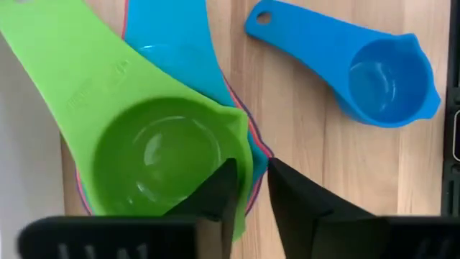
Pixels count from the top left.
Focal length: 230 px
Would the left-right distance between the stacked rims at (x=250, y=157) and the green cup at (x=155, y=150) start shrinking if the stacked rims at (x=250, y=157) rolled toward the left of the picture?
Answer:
Yes
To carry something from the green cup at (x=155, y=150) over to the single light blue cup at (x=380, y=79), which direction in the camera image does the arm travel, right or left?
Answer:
Right
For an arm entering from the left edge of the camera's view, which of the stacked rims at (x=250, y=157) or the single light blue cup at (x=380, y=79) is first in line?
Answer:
The stacked rims
